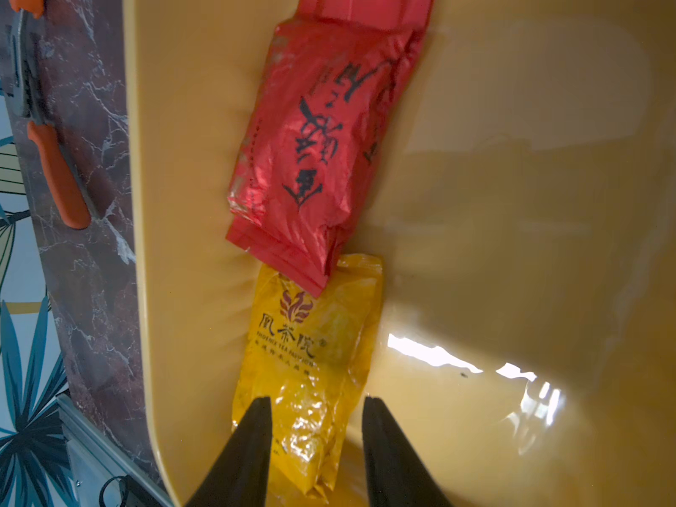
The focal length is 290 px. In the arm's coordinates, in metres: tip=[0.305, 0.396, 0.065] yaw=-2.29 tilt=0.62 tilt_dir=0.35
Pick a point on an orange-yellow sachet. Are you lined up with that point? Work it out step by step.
Orange-yellow sachet: at (312, 351)
Spot straight below the gripper: (340, 383)
Offset right in the image: about -0.012 m
Offset up in the image: about 0.009 m
Image right, in the arm's axes = (cos(yaw), sin(yaw)) = (cos(-2.29), sin(-2.29)) = (-0.659, -0.752)
Image up, in the arm's axes = (-sin(yaw), cos(yaw)) = (0.752, -0.659)
Move = offset right * image right + offset up * image up = -0.012 * (-0.659, -0.752) + 0.009 * (0.752, -0.659) = (0.015, 0.003) m
New position = tip + move = (0.305, 0.396) + (0.015, 0.003) = (0.320, 0.399) m
Distance to move = sqrt(0.015^2 + 0.003^2) = 0.015 m
Lined up (within 0.02 m)? 0.015 < 0.02, so yes
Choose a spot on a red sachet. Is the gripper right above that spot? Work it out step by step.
Red sachet: at (312, 153)
Spot straight below the gripper: (340, 383)
Offset right in the image: about -0.010 m
Offset up in the image: about 0.079 m
Image right, in the arm's axes = (cos(yaw), sin(yaw)) = (cos(-2.29), sin(-2.29)) = (-0.659, -0.752)
Image up, in the arm's axes = (-sin(yaw), cos(yaw)) = (0.752, -0.659)
Move = offset right * image right + offset up * image up = -0.010 * (-0.659, -0.752) + 0.079 * (0.752, -0.659) = (0.066, -0.045) m
New position = tip + move = (0.305, 0.396) + (0.066, -0.045) = (0.371, 0.351) m
Distance to move = sqrt(0.066^2 + (-0.045)^2) = 0.080 m
Lined up (within 0.02 m)? 0.080 >= 0.02, so no
